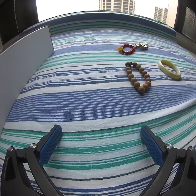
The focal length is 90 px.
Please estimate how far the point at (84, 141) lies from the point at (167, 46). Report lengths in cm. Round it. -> 58 centimeters
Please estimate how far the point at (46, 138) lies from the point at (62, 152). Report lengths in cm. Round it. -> 3 centimeters
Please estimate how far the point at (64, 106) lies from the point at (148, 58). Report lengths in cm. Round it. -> 25 centimeters
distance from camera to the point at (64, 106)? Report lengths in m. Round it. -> 0.13 meters
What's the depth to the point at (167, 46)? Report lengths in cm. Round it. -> 35 centimeters
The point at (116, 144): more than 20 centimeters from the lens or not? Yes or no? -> no
